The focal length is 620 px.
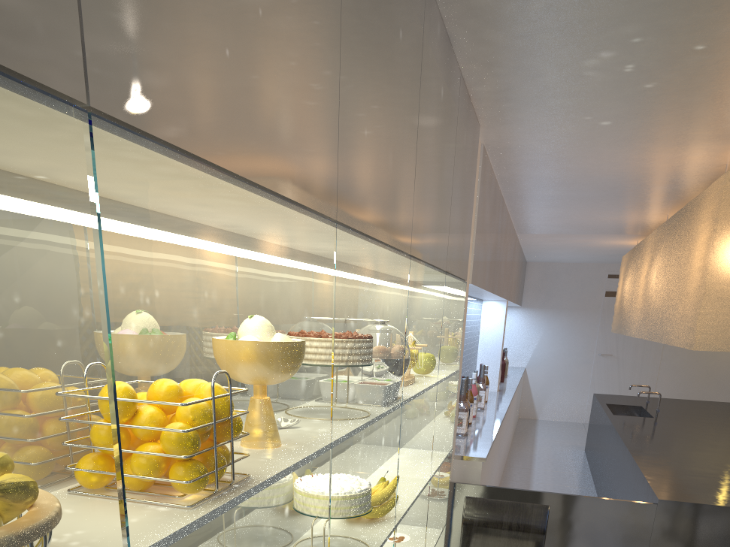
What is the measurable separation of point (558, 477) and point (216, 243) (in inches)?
125

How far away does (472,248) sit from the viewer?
5.92 ft

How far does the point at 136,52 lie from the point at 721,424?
3.20 m

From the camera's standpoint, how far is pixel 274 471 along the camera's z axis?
0.49m

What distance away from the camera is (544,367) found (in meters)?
5.21

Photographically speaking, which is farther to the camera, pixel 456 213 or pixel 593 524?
pixel 593 524

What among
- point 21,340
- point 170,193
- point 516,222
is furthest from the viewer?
point 516,222

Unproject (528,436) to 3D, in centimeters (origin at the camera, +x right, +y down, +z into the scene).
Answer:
(118, 110, 437)

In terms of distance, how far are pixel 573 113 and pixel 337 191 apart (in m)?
1.03

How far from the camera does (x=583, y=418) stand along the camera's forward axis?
5085 mm

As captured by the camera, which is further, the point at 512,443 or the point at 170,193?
the point at 512,443

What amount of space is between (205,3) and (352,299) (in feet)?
1.10

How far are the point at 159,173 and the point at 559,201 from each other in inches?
94.0

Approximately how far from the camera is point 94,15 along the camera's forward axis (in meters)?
0.33

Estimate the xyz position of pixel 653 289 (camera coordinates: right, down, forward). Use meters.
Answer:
(1.08, 0.06, 2.49)

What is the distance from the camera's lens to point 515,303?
4.22 m

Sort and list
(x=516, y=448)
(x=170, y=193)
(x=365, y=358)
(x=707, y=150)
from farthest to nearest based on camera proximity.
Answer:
(x=516, y=448) > (x=707, y=150) > (x=365, y=358) > (x=170, y=193)

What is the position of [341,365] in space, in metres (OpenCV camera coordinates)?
(-0.02, 0.09, 0.67)

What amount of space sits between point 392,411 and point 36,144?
69 cm

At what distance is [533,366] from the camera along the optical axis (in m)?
5.23

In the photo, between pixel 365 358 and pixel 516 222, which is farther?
pixel 516 222

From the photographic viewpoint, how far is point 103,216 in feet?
1.04

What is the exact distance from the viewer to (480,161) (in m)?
1.82
